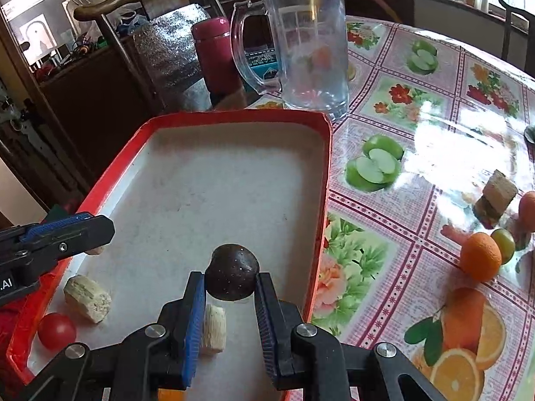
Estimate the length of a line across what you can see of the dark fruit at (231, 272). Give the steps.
True span ≈ 2.7 cm
Edge pixels: (224, 300), (239, 245)
Span in the image = √((239 − 224)² + (300 − 245)²) = 57 px
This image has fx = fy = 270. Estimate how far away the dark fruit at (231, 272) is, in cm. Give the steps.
Distance = focal length × true span ÷ span in the image = 270 × 2.7 ÷ 57 = 12.8 cm
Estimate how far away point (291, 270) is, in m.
0.17
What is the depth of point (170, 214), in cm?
23.0
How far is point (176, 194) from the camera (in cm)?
24.5
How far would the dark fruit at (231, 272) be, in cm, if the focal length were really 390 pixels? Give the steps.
Distance = focal length × true span ÷ span in the image = 390 × 2.7 ÷ 57 = 18.5 cm
